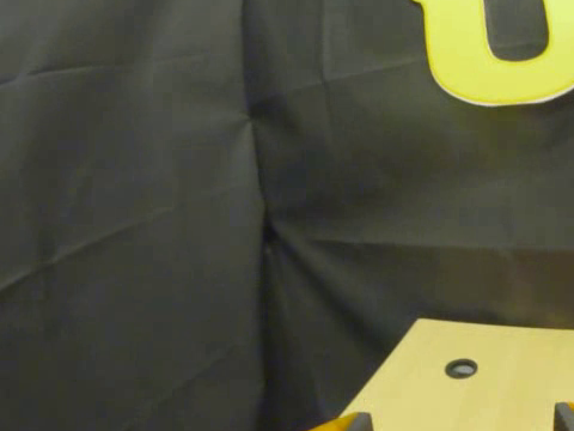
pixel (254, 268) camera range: 38.2 inches.
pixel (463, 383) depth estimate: 20.2 inches.
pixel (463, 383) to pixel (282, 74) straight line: 34.3 inches.
